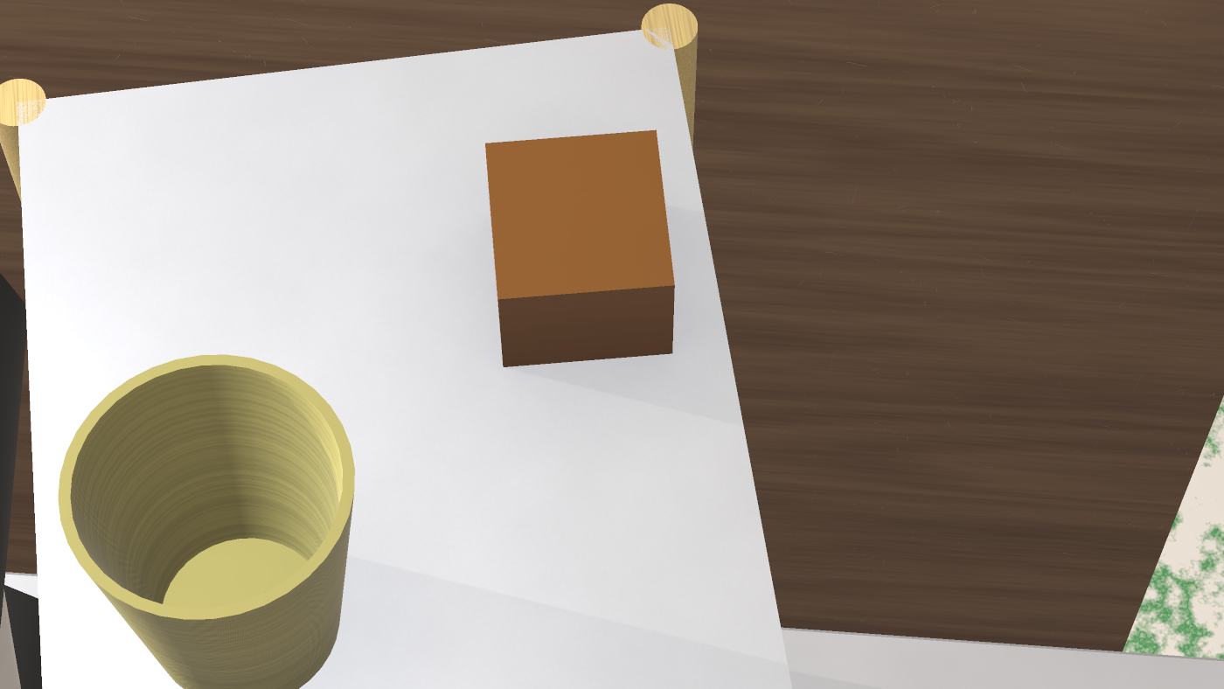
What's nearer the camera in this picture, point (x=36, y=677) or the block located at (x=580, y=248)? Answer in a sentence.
When point (x=36, y=677) and the block located at (x=580, y=248) are compared by distance to the camera, the closer is the block located at (x=580, y=248).
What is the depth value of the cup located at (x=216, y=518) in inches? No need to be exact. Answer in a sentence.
The camera is separated from the cup located at (x=216, y=518) by 30 inches.
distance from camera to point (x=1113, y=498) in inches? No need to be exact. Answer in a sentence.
The picture puts point (x=1113, y=498) at a depth of 67 inches.
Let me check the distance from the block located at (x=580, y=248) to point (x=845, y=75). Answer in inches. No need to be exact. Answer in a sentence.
distance from the block located at (x=580, y=248) to point (x=845, y=75) is roughly 23 inches
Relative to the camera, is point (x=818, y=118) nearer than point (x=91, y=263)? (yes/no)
no
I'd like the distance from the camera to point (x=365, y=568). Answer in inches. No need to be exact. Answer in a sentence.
In this image, the depth of point (x=365, y=568) is roughly 30 inches.
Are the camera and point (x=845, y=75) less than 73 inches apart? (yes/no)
yes
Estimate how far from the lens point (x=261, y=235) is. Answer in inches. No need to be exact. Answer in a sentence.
Along the camera's viewing axis, point (x=261, y=235) is 32 inches out.
